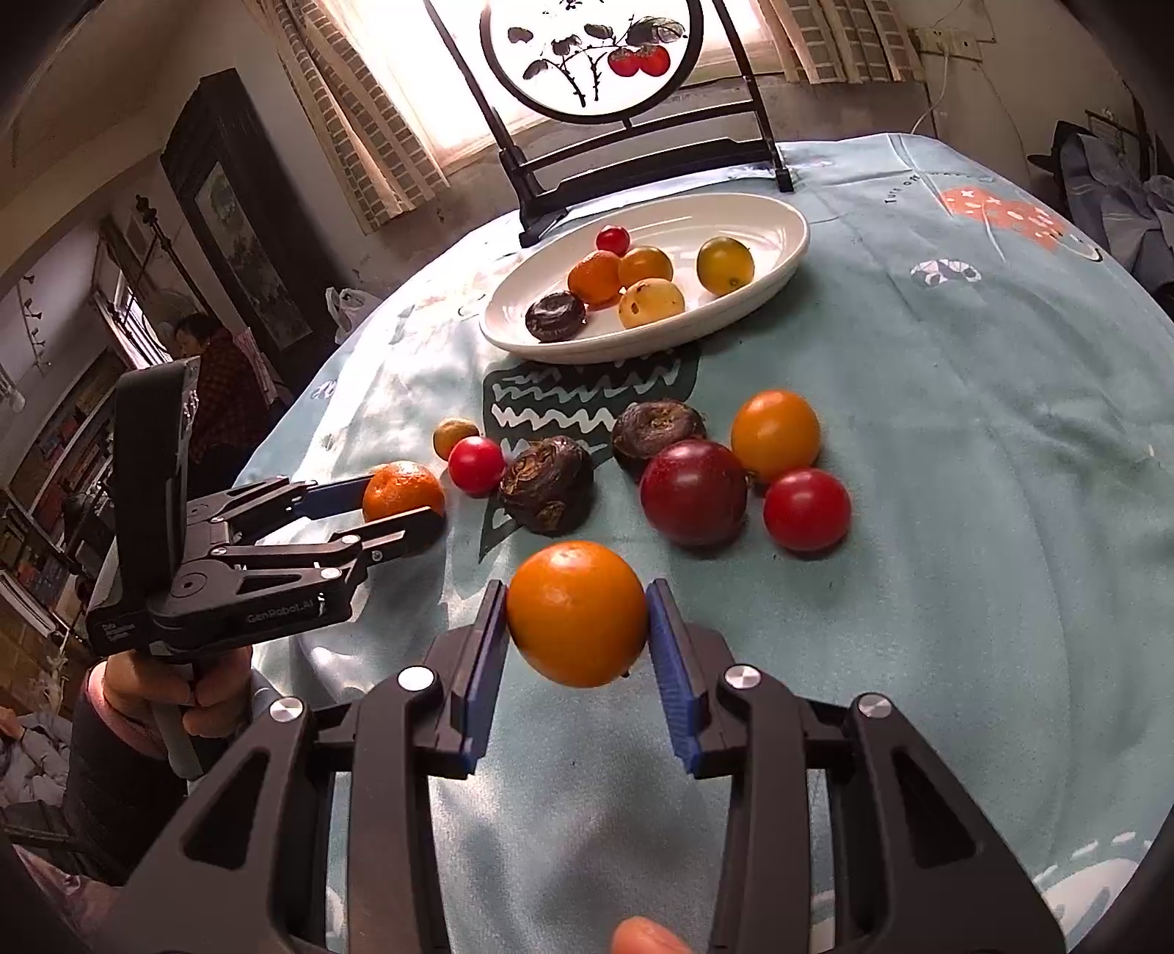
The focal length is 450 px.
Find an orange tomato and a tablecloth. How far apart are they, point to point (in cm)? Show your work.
Orange tomato: at (577, 613), depth ≈ 10.3 cm
Tablecloth: at (954, 514), depth ≈ 12.1 cm
Gap in the image plane ≈ 13.7 cm
Depth gap = 12.1 − 10.3 = 1.8 cm
Straight-line distance = √(gap in the image plane² + depth gap²) = √(13.7² + 1.8²) = 13.8 cm
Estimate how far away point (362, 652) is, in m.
0.19
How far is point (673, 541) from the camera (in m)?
0.17
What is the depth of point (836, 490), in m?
0.13
